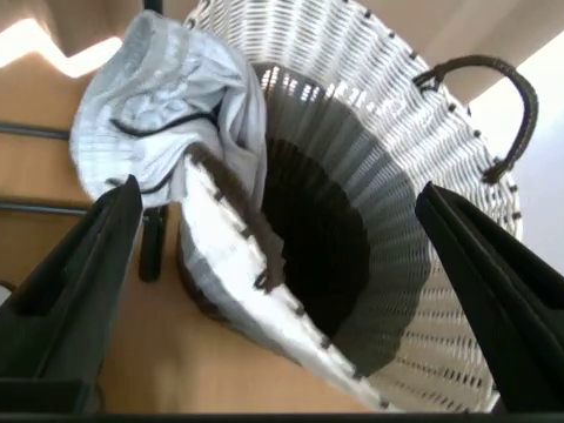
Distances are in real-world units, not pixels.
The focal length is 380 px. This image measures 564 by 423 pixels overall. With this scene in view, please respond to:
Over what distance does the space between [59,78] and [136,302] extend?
1.579 ft

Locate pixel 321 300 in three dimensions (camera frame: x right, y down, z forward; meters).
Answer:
(0.073, 0.165, 0.712)

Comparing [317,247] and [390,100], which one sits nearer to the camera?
[390,100]

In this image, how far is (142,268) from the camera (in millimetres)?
701

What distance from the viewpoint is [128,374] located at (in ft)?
2.135

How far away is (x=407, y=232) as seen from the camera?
0.592 meters

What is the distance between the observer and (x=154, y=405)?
0.649 m

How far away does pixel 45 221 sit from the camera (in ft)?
2.214

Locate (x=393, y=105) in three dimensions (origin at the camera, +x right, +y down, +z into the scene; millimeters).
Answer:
(151, -144, 527)

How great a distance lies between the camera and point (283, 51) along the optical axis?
566 millimetres

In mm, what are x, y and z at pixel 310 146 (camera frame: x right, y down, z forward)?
(53, -118, 699)

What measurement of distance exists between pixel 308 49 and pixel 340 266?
1.244 feet

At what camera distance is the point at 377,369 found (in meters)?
0.485

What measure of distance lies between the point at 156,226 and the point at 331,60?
432 millimetres

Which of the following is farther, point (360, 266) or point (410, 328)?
point (360, 266)

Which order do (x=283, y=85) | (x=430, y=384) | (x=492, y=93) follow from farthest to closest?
1. (x=492, y=93)
2. (x=283, y=85)
3. (x=430, y=384)

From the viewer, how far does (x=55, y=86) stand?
0.735m

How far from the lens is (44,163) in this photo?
0.696 m

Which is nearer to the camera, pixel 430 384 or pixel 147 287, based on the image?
pixel 430 384

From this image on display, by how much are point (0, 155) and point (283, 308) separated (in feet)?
2.143

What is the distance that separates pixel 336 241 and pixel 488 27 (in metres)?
0.557

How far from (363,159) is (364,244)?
158mm

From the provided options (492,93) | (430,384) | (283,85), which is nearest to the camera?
(430,384)
